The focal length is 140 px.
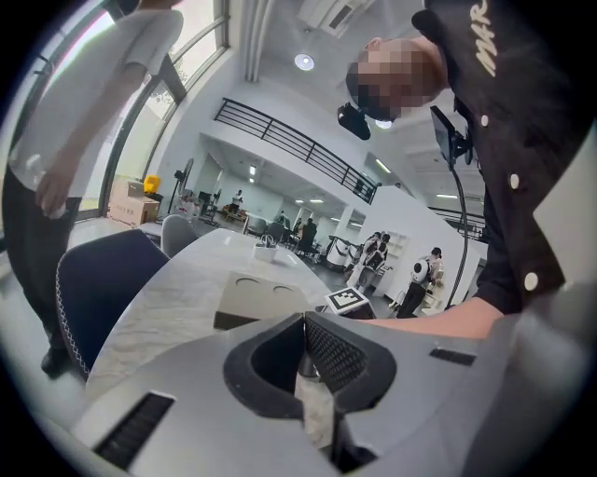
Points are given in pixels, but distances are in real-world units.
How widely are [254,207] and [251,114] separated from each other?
4443mm

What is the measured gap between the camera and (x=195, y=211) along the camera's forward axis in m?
3.26

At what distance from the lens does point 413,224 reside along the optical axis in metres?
3.38

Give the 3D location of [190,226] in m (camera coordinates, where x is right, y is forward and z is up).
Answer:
(-0.676, 0.724, 0.089)

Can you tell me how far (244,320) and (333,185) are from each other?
484.7 centimetres

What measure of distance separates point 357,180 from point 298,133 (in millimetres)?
2721

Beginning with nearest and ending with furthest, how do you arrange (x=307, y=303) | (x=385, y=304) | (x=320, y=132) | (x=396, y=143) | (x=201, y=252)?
(x=307, y=303)
(x=201, y=252)
(x=385, y=304)
(x=320, y=132)
(x=396, y=143)

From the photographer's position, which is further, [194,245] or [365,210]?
[365,210]

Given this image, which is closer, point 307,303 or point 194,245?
point 307,303

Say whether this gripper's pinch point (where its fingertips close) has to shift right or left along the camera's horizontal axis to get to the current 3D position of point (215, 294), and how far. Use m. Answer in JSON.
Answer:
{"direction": "left", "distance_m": 0.246}

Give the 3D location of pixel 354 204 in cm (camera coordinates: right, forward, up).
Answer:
(197.4, 496.7, 138.1)

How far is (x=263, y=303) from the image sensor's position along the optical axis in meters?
0.33

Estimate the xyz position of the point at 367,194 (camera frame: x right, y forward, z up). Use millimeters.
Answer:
(2712, 5311, 1946)

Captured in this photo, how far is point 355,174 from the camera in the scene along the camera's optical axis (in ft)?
16.16

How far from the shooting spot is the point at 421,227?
3191mm

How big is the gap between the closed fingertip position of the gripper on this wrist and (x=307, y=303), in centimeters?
32.7

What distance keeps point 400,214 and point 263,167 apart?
5075 millimetres

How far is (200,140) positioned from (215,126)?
57.4 centimetres

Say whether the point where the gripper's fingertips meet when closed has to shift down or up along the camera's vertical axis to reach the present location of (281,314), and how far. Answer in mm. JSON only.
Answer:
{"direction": "down", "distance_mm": 120}

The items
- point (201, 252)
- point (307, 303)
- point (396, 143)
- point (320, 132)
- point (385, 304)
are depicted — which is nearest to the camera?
point (307, 303)

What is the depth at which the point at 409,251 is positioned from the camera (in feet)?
10.80

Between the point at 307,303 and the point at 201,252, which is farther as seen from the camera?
the point at 201,252

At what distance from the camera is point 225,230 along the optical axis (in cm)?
101.1

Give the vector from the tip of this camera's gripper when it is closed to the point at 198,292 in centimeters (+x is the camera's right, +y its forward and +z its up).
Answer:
(-28.6, 20.5, -8.3)

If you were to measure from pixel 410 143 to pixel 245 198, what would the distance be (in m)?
8.12

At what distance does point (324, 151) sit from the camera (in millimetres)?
4196

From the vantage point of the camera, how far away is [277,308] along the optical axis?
32.6 cm
